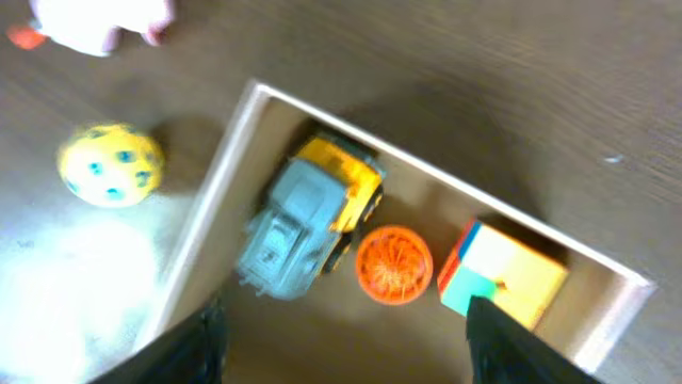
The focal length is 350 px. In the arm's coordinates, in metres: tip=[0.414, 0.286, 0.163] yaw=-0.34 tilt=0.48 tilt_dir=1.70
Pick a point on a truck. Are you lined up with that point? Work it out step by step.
Truck: at (325, 193)
Spot straight below the gripper: (387, 241)
Gap right in the image ≈ -0.031 m
Gap up in the image ≈ 0.033 m
Image right, in the arm's axes = (cos(yaw), sin(yaw)) = (cos(-0.34), sin(-0.34)) = (0.943, -0.333)
Image up, in the arm's axes = (-sin(yaw), cos(yaw)) = (0.333, 0.943)
Move = gap right × image right + gap up × image up = -0.031 × (0.943, -0.333) + 0.033 × (0.333, 0.943) = (-0.018, 0.041) m
Goal = tip + move = (0.414, 0.286) + (-0.018, 0.041) = (0.396, 0.327) m
Length of the move = √((-0.018)² + 0.041²) = 0.045 m
Lined up (within 0.02 m)? 0.045 ≥ 0.02, so no
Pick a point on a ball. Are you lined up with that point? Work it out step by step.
Ball: at (110, 159)
Spot straight below the gripper: (387, 241)
Gap right in the image ≈ -0.203 m
Gap up in the image ≈ 0.055 m
Image right, in the arm's axes = (cos(yaw), sin(yaw)) = (cos(-0.34), sin(-0.34)) = (0.943, -0.333)
Image up, in the arm's axes = (-sin(yaw), cos(yaw)) = (0.333, 0.943)
Move = gap right × image right + gap up × image up = -0.203 × (0.943, -0.333) + 0.055 × (0.333, 0.943) = (-0.173, 0.119) m
Goal = tip + move = (0.414, 0.286) + (-0.173, 0.119) = (0.241, 0.405) m
Length of the move = √((-0.173)² + 0.119²) = 0.210 m
Lined up (within 0.02 m)? 0.210 ≥ 0.02, so no
